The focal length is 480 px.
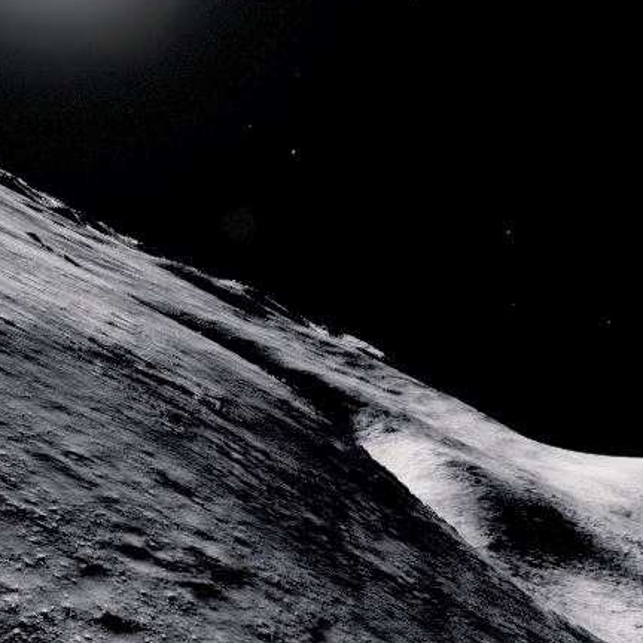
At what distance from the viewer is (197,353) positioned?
99.8 ft

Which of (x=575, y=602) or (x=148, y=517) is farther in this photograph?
(x=575, y=602)

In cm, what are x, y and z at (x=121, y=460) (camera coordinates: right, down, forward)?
(-498, 345, 1147)

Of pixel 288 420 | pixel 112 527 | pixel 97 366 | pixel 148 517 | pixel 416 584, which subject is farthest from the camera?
pixel 288 420

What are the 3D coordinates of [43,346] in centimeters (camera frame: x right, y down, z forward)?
(-944, 86, 1549)

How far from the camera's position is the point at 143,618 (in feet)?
23.7

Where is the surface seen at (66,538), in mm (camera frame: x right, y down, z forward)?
(-4296, 3636, 7722)

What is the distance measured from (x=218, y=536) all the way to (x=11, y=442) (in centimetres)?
506

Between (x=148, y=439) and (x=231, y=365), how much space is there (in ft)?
65.0

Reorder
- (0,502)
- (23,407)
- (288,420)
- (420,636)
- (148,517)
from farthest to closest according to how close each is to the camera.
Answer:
(288,420) → (420,636) → (23,407) → (148,517) → (0,502)

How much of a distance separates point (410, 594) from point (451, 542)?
1356 cm

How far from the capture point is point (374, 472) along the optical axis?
3159cm

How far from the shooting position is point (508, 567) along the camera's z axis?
217 ft

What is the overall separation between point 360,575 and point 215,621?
813cm

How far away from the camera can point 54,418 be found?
36.9ft

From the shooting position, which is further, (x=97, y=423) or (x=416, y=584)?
(x=416, y=584)

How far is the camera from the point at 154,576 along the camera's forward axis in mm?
8324

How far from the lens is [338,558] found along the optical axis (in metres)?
15.3

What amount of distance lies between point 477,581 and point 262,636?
19.7 meters

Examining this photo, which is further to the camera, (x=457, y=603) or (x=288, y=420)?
(x=288, y=420)

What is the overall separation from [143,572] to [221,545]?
2924 millimetres

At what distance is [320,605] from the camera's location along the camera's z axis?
38.4 feet

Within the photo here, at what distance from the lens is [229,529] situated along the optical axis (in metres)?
12.0
